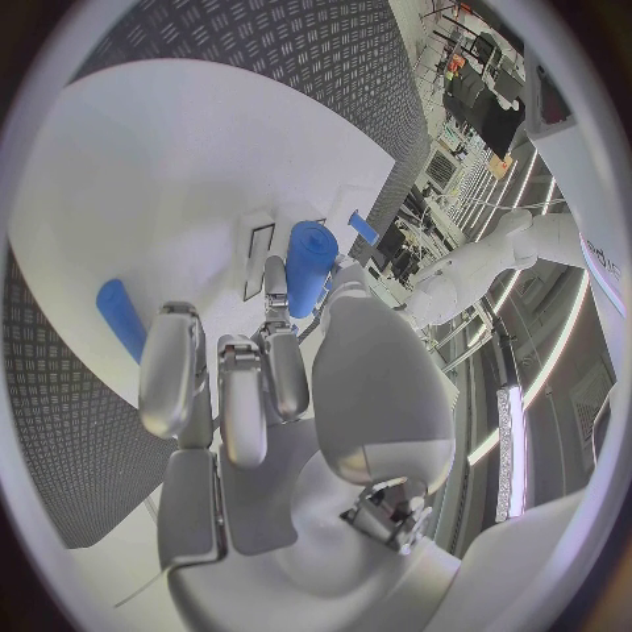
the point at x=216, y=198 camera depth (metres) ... 0.076
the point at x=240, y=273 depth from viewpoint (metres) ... 0.120
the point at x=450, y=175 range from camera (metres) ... 1.423
